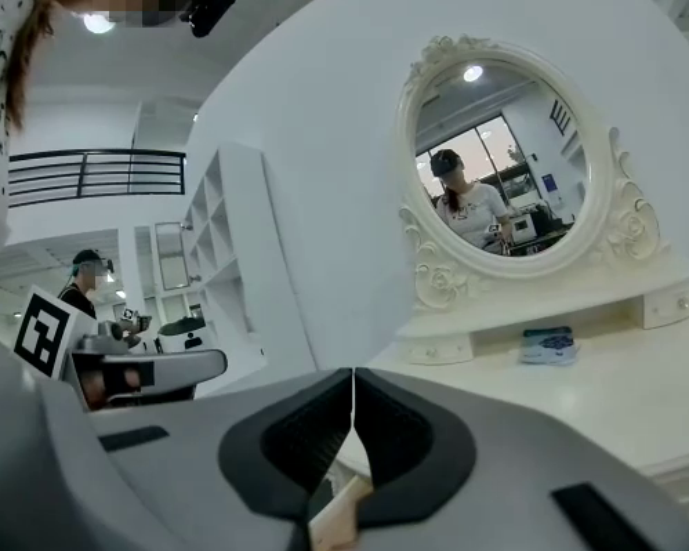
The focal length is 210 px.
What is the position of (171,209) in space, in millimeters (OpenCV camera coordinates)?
(-2460, -906, 2395)

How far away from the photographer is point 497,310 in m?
0.418

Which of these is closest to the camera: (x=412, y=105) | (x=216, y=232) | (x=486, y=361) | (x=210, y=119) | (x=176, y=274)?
(x=486, y=361)

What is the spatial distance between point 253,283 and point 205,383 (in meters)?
0.498

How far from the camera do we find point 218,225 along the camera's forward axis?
1.099 m

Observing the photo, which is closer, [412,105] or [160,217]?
[412,105]

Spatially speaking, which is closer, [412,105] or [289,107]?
[412,105]

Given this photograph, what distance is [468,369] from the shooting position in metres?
0.395

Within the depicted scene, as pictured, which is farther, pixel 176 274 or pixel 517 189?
pixel 176 274

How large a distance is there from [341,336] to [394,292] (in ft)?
1.122

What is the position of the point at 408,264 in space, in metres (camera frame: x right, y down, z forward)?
(0.203, -0.034, 0.647)

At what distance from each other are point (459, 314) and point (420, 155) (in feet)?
1.525

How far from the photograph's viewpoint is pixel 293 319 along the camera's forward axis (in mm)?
1033

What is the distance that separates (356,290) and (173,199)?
10.546 feet

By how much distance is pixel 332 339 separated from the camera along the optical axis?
94.5cm

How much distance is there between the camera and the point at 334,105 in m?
0.707

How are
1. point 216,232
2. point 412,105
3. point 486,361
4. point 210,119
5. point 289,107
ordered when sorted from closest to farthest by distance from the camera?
1. point 486,361
2. point 412,105
3. point 289,107
4. point 216,232
5. point 210,119

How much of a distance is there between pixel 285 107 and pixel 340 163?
1.895 feet

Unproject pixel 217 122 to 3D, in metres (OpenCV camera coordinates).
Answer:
(-1.253, -1.472, 1.554)

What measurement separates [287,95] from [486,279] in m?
1.246

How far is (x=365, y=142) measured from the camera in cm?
65.8

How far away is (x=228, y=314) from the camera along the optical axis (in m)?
1.424

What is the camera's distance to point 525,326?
409mm
